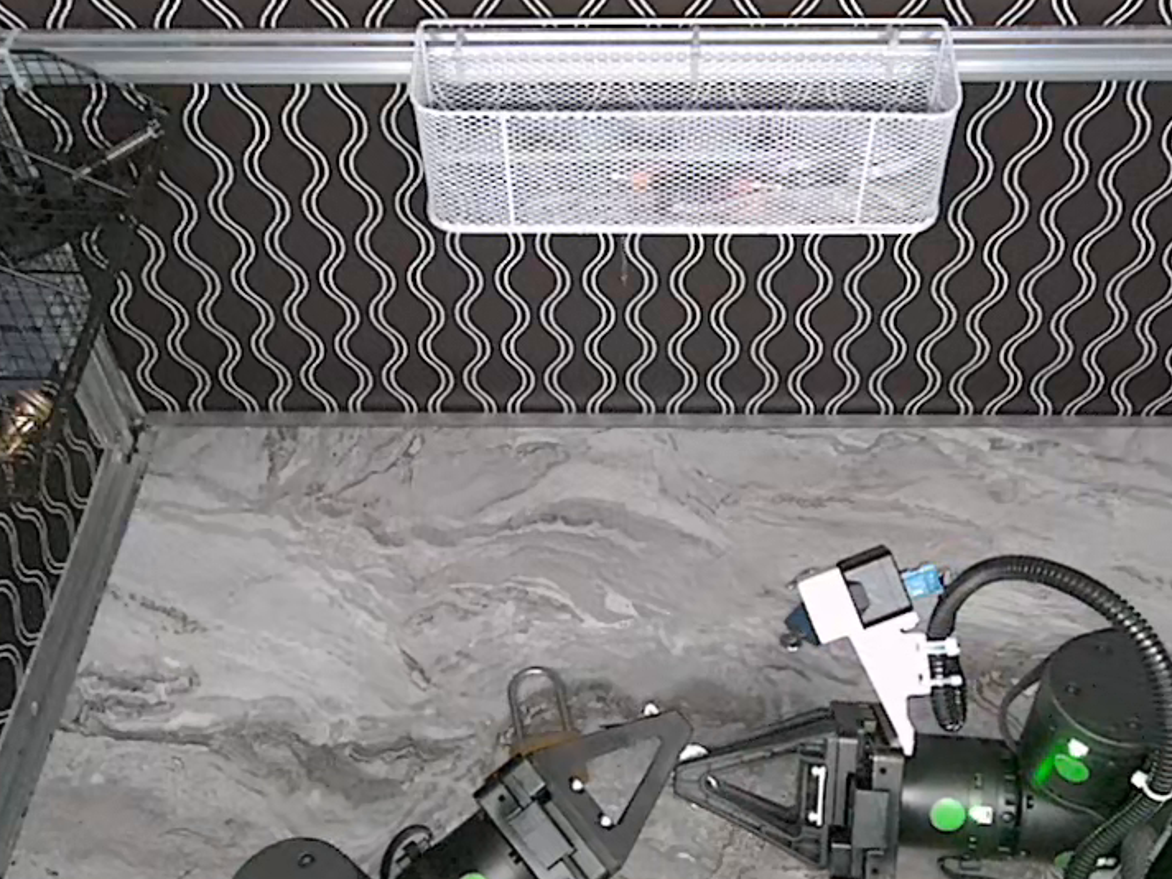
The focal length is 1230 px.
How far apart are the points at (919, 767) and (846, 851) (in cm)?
5.1
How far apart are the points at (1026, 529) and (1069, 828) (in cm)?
64.1
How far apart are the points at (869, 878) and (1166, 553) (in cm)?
72.5
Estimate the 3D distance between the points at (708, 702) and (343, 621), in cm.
33.0
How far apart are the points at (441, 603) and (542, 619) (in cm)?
9.3
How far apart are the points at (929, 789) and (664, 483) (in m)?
0.661
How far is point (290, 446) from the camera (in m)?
1.209
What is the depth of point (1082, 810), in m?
0.522
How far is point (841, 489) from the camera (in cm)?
117.8
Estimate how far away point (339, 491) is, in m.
1.182
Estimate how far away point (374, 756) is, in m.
0.997
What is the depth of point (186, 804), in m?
0.969
